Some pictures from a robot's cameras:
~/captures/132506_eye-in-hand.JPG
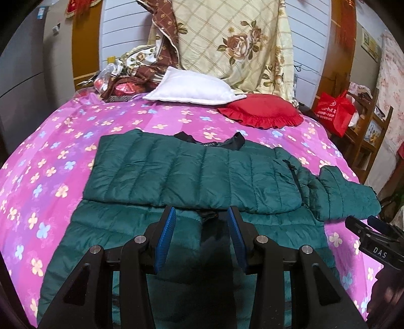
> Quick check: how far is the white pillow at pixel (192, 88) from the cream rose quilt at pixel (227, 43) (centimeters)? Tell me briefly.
Close to 43.9 cm.
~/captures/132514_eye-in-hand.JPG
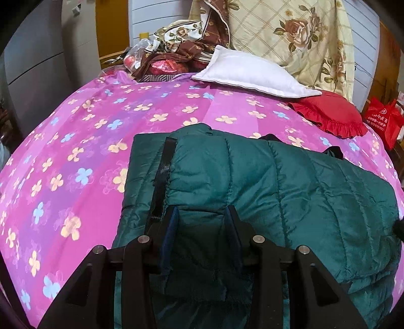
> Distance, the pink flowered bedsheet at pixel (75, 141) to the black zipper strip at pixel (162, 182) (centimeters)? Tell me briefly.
I'd say 30.3 cm.
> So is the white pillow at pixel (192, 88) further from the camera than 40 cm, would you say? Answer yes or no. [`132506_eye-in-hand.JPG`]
yes
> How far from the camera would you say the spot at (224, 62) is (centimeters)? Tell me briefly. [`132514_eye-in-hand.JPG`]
45.2 cm from the camera.
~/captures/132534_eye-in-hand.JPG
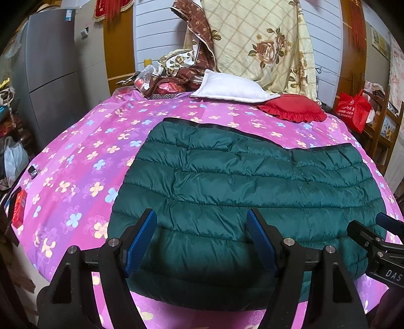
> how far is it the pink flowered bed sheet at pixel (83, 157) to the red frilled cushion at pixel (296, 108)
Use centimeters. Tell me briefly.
I get 84.8 cm.
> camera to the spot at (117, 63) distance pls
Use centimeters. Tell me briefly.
99.0 cm from the camera.
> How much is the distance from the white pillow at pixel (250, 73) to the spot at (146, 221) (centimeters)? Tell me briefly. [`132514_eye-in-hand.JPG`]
About 51.0 cm, straight-line.
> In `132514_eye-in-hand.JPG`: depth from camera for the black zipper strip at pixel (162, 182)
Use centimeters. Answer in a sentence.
The black zipper strip at pixel (162, 182) sits about 12.0 cm away.
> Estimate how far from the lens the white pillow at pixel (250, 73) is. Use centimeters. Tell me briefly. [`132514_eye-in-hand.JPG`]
Its depth is about 41.9 cm.
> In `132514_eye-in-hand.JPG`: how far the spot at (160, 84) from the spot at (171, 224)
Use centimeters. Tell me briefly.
About 52.9 cm, straight-line.
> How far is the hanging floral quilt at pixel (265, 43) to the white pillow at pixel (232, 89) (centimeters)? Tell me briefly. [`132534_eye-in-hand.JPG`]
48.2 cm or so.
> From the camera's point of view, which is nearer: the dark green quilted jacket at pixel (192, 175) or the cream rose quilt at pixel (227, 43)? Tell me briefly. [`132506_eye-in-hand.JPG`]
That would be the dark green quilted jacket.
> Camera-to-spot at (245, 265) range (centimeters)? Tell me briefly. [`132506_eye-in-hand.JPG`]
Looks like 6.5 cm.
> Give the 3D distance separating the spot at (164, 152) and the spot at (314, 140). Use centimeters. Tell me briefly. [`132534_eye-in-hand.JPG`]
Just about 53.3 cm.
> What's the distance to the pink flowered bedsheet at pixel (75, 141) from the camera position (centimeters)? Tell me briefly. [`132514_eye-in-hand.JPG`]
I'd say 26.4 cm.
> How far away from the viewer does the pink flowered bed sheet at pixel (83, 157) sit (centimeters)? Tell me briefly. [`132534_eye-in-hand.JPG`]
36.9 cm, roughly.
